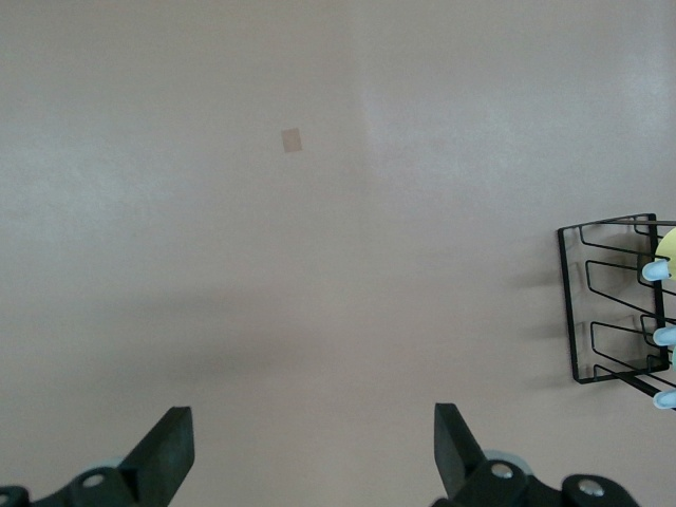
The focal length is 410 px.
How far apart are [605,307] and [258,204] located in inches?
20.03

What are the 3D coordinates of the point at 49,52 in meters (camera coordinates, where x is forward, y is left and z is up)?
(0.536, 0.385, 0.271)

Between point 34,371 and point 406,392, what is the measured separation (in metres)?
0.53

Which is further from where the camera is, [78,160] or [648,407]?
[648,407]

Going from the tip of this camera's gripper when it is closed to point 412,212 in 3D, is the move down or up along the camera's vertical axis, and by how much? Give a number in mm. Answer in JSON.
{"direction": "up", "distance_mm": 124}

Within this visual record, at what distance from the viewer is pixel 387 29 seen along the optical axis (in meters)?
0.54

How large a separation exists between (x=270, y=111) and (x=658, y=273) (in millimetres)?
488

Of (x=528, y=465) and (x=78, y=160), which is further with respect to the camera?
(x=528, y=465)

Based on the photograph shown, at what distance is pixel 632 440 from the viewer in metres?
0.60

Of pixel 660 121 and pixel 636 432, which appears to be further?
pixel 636 432

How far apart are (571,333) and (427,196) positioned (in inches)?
11.21

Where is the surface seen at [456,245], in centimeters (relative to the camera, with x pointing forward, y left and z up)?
(56.5, -15.9, 1.7)

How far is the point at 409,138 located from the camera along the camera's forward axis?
0.55 m

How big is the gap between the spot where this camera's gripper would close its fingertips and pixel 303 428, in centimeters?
46.7

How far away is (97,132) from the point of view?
1.793 ft

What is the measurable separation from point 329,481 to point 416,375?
205 millimetres

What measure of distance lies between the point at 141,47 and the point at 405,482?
710 millimetres

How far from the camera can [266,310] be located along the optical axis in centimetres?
57.3

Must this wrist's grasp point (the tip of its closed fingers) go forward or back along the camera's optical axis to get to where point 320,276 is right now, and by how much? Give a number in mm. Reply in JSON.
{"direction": "forward", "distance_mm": 404}

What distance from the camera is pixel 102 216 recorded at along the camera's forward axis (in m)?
0.56

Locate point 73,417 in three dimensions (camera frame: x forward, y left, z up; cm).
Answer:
(58.8, 38.8, -23.1)

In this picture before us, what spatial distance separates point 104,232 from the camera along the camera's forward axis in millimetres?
561

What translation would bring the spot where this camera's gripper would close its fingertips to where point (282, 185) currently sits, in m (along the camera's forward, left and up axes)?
(0.391, 0.069, 0.161)

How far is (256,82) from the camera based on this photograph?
0.54 m

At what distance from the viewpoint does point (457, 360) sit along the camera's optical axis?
582mm
